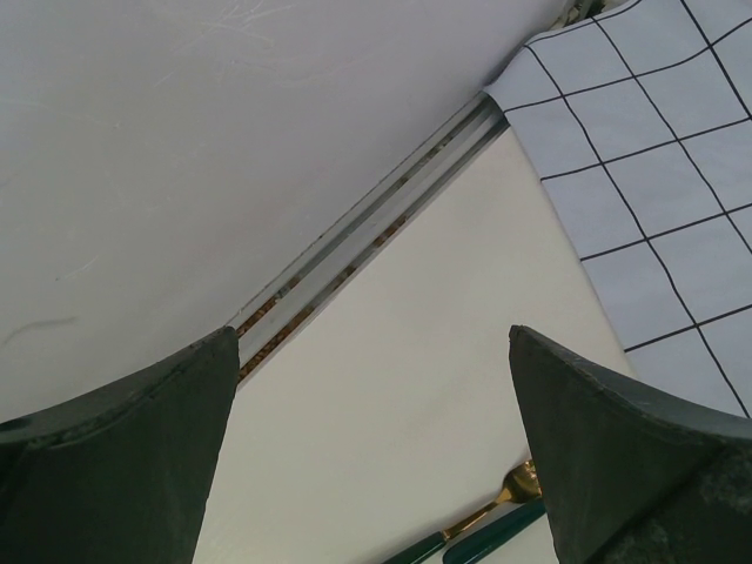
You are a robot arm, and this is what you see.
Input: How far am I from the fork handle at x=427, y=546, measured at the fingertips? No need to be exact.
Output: Looks like 237 millimeters.
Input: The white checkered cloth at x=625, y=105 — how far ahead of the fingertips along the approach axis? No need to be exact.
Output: Around 346 millimeters forward.
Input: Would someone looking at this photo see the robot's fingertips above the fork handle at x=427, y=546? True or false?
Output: True.
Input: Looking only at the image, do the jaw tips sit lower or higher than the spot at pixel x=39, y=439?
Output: In the image, the jaw tips appear higher than the spot at pixel x=39, y=439.
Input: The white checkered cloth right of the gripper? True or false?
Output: True.
